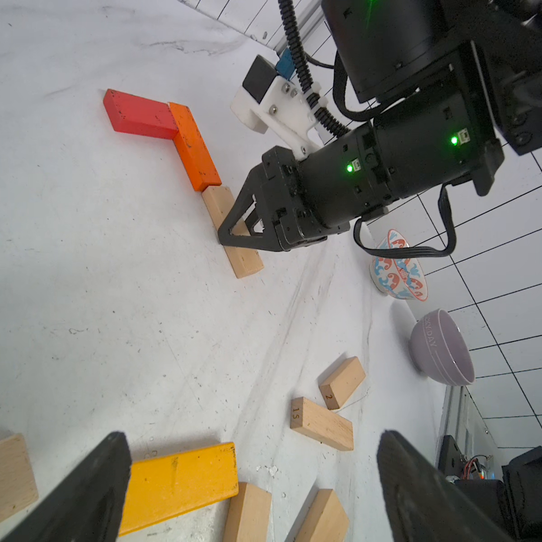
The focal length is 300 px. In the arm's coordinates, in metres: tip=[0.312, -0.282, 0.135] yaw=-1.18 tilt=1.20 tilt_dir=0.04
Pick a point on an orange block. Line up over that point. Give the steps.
Orange block: at (190, 145)
Going straight down, the gripper lands at: (105, 466)
Error right in the picture ≈ 0.010 m
Error up in the picture ≈ 0.255 m
Picture right, in the arm's axes = (cos(yaw), sin(yaw)) = (cos(-1.18), sin(-1.18)) = (0.381, -0.925)
Picture up, in the arm's axes = (-sin(yaw), cos(yaw)) = (0.925, 0.381)
Move = error right × picture right + error up × picture up = 0.010 × (0.381, -0.925) + 0.255 × (0.925, 0.381) = (0.240, 0.088) m
Goal = tip + move = (0.312, -0.282) + (0.240, 0.088) = (0.552, -0.194) m
Length of the move = √(0.240² + 0.088²) = 0.256 m
Lined up before the move (within 0.02 m)? 0.256 ≥ 0.02, so no
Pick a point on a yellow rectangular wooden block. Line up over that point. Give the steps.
Yellow rectangular wooden block: at (317, 422)
Going straight down, the gripper lands at: (105, 466)
Error right in the picture ≈ 0.175 m
Error up in the picture ≈ 0.038 m
Picture right, in the arm's axes = (cos(yaw), sin(yaw)) = (cos(-1.18), sin(-1.18)) = (0.381, -0.925)
Picture up, in the arm's axes = (-sin(yaw), cos(yaw)) = (0.925, 0.381)
Move = error right × picture right + error up × picture up = 0.175 × (0.381, -0.925) + 0.038 × (0.925, 0.381) = (0.102, -0.147) m
Goal = tip + move = (0.312, -0.282) + (0.102, -0.147) = (0.414, -0.429) m
Length of the move = √(0.102² + (-0.147)²) = 0.179 m
Lined up before the move (within 0.02 m)? 0.179 ≥ 0.02, so no
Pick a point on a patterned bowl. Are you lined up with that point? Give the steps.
Patterned bowl: at (398, 275)
Going straight down, the gripper lands at: (105, 466)
Error right in the picture ≈ 0.356 m
Error up in the picture ≈ 0.244 m
Picture right, in the arm's axes = (cos(yaw), sin(yaw)) = (cos(-1.18), sin(-1.18)) = (0.381, -0.925)
Picture up, in the arm's axes = (-sin(yaw), cos(yaw)) = (0.925, 0.381)
Move = error right × picture right + error up × picture up = 0.356 × (0.381, -0.925) + 0.244 × (0.925, 0.381) = (0.361, -0.236) m
Goal = tip + move = (0.312, -0.282) + (0.361, -0.236) = (0.673, -0.518) m
Length of the move = √(0.361² + (-0.236)²) = 0.431 m
Lined up (within 0.02 m)? 0.431 ≥ 0.02, so no
